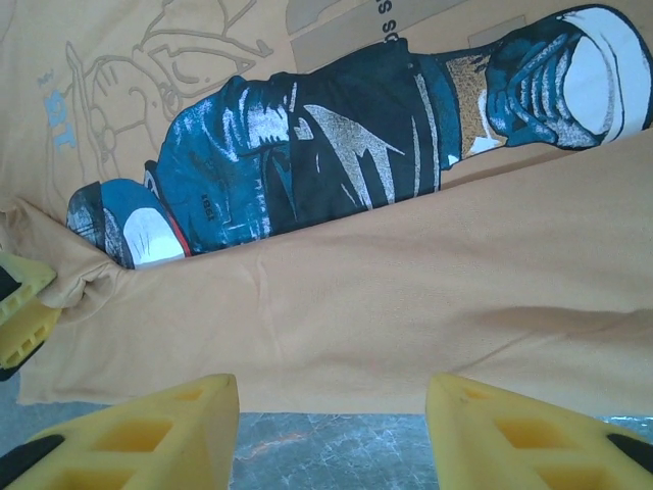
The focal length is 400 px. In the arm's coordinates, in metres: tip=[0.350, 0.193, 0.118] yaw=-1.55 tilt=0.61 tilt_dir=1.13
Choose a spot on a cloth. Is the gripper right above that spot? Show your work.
Cloth: at (506, 280)
Where the gripper would land: (452, 282)
Error right in the picture ≈ 0.022 m
Error up in the picture ≈ 0.005 m
Picture right, in the arm's axes = (cos(yaw), sin(yaw)) = (cos(-1.55), sin(-1.55)) = (0.021, -1.000)
Picture up, in the arm's axes = (-sin(yaw), cos(yaw)) = (1.000, 0.021)
Move = error right × picture right + error up × picture up = 0.022 × (0.021, -1.000) + 0.005 × (1.000, 0.021) = (0.005, -0.022) m
Goal = tip + move = (0.350, 0.193) + (0.005, -0.022) = (0.355, 0.171) m
Length of the move = √(0.005² + (-0.022)²) = 0.023 m
Lined up (within 0.02 m)? 0.023 ≥ 0.02, so no
